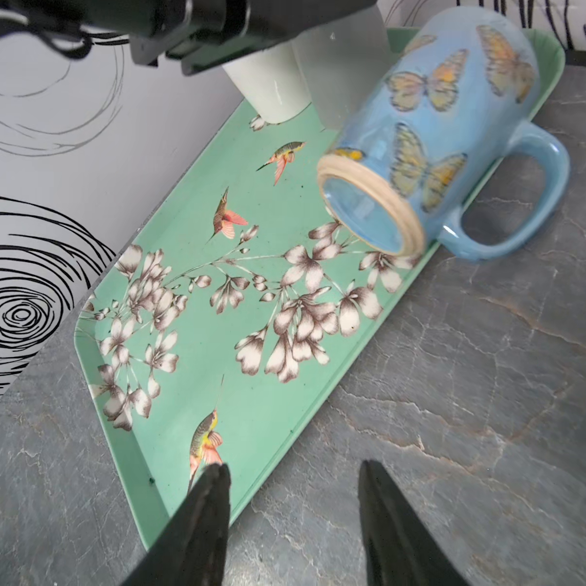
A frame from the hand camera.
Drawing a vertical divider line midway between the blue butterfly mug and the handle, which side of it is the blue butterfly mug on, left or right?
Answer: Left
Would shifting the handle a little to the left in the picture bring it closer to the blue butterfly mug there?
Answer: Yes
